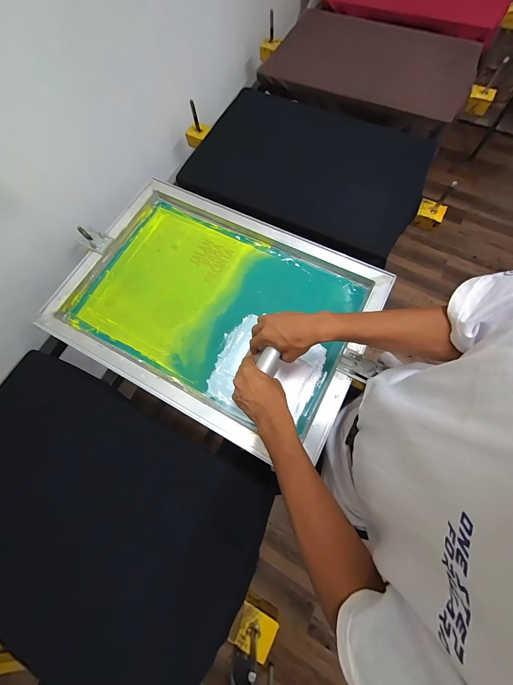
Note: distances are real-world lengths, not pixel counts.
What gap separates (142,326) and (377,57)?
1.212 m

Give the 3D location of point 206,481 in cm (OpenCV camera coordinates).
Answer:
(-11.7, 32.5, 58.8)

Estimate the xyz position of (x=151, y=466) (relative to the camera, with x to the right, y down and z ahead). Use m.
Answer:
(-0.241, 0.285, 0.578)

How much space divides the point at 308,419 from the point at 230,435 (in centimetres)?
15.4

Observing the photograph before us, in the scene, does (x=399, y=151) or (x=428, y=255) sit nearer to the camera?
(x=399, y=151)

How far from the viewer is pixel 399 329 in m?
0.356

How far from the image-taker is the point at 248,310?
1.884ft

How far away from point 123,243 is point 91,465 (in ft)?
1.709

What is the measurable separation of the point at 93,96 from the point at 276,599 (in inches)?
79.88

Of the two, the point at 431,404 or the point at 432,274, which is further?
the point at 432,274

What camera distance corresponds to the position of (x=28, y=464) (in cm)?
48.8

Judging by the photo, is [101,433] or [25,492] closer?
[25,492]

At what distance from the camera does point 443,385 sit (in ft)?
0.846

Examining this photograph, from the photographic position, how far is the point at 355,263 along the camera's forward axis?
573 millimetres

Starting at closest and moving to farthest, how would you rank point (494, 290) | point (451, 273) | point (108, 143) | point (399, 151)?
point (494, 290), point (399, 151), point (108, 143), point (451, 273)

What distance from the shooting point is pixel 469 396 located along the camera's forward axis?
21.3 cm

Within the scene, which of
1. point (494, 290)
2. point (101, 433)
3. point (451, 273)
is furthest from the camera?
point (451, 273)

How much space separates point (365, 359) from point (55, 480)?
0.645m

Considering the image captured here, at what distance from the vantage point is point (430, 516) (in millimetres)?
190

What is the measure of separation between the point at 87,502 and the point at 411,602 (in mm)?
525

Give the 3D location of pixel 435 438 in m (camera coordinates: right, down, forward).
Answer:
(0.152, 0.081, 0.214)

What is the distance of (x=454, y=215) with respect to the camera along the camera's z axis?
5.427 feet

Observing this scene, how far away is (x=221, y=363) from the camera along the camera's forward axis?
1.762 ft
